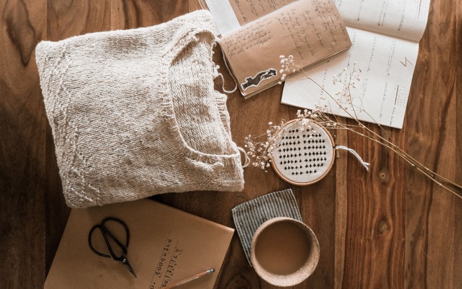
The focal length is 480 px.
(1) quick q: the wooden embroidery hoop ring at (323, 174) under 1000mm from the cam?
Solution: yep
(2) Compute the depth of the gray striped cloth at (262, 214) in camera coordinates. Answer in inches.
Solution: 27.9in
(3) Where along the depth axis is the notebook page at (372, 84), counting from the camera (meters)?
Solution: 0.734m
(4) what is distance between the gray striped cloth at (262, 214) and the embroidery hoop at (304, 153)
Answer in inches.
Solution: 4.3in
